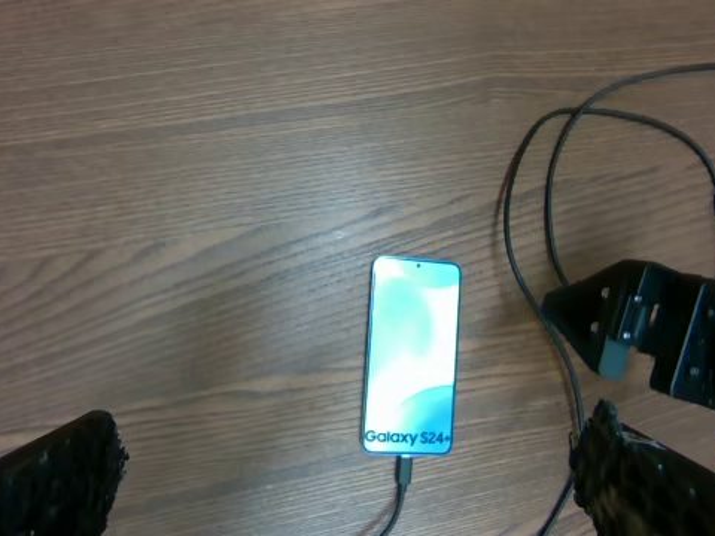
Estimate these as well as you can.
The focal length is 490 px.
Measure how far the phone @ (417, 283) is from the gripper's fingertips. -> approx. 30.9cm
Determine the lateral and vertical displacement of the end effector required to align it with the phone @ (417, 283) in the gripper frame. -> right: 5.0cm, down: 11.5cm
